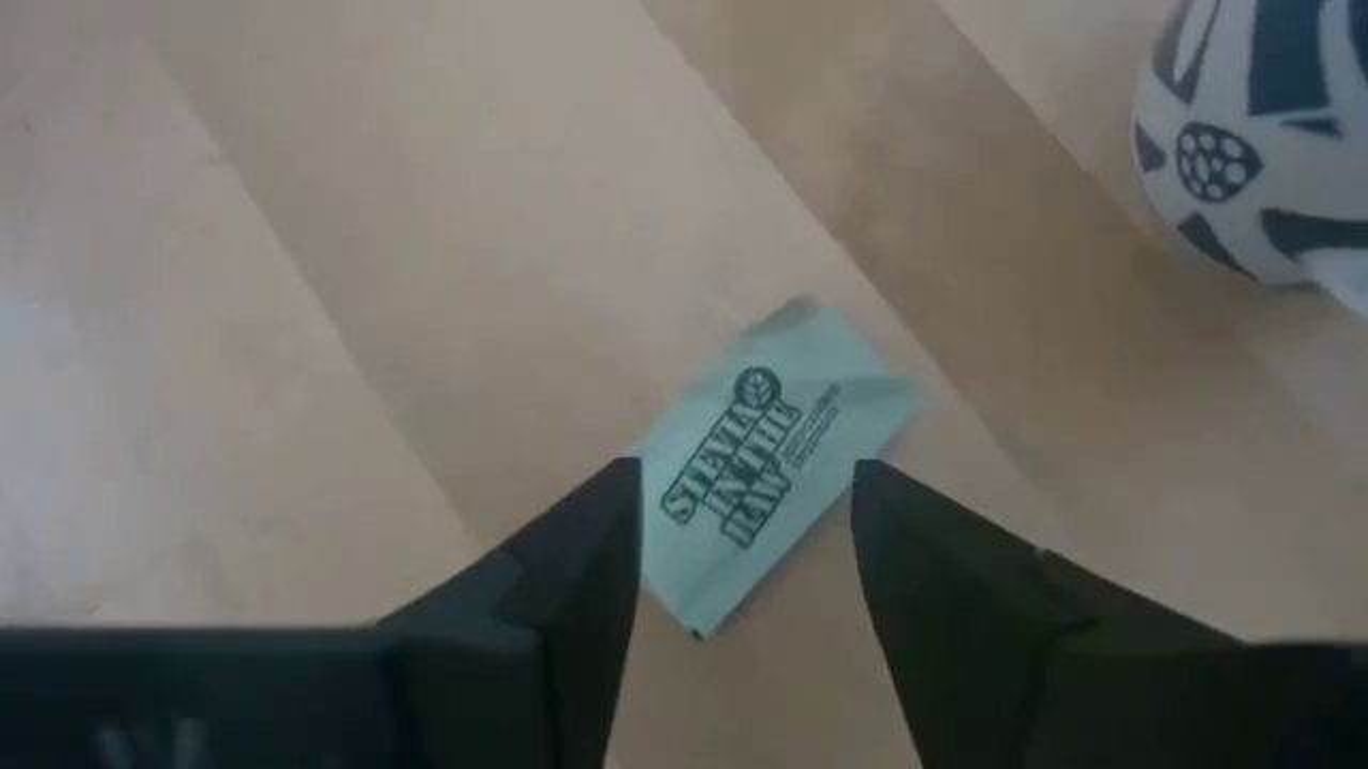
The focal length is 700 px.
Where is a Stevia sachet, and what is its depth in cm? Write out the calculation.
Pixel: (774, 462)
Endpoints: (682, 396), (816, 521)
Size in pixels = sqrt((816 - 682)**2 + (521 - 396)**2) = 183 px
True size ~ 3.7 cm
Depth = focal length * true size / size in pixels = 700 * 3.7 / 183 = 14.2 cm
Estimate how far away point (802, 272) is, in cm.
14.7
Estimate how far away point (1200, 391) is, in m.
0.14
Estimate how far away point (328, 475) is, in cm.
14.9
